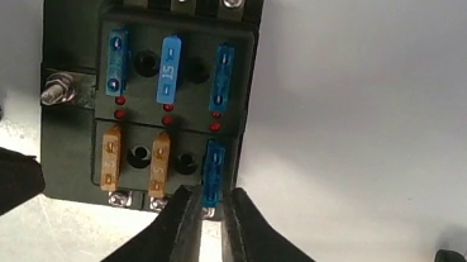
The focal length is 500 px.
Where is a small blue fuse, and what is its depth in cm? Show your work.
Position in the image: (119, 36)
Edges: (115, 95), (119, 30)
Apparent size = sqrt((119 - 115)**2 + (95 - 30)**2) = 65 px
Physical size ~ 2.1 cm
Depth = focal length * physical size / apparent size = 500 * 2.1 / 65 = 16.2 cm
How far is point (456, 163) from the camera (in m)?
0.17
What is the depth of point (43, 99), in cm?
16.5
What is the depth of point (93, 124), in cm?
17.0
